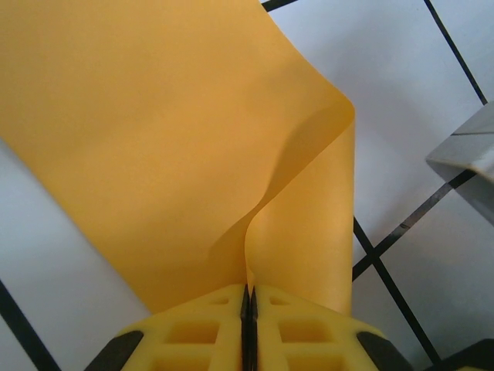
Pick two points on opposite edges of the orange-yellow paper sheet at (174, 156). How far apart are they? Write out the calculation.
Actual size ~ 10.4 cm
Edge pixels: (19, 156), (352, 156)
Size in pixels = 352 - 19 = 333 px
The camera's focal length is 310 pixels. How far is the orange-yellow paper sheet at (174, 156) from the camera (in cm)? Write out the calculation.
Distance = focal length * actual size / size in pixels = 310 * 10.4 / 333 = 9.7 cm
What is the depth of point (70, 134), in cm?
8.6
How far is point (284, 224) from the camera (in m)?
0.099
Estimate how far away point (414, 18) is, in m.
0.139
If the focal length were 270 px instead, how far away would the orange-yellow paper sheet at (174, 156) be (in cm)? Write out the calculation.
Distance = focal length * actual size / size in pixels = 270 * 10.4 / 333 = 8.4 cm
